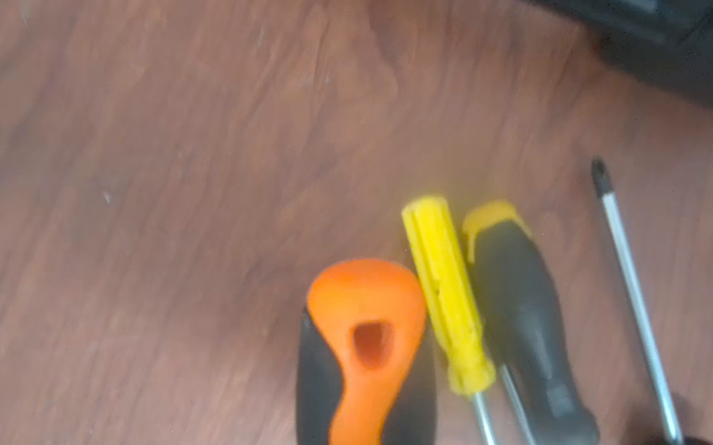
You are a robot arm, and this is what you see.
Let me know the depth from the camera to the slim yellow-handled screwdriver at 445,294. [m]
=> The depth is 0.161 metres.
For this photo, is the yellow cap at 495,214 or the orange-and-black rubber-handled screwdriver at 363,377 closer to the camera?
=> The orange-and-black rubber-handled screwdriver is the nearer one.
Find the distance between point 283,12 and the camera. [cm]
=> Around 19.6 centimetres.
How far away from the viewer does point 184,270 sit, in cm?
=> Approximately 18.2 centimetres.
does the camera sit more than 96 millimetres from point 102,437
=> yep
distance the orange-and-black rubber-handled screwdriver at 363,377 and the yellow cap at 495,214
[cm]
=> Estimated: 11.0 centimetres.
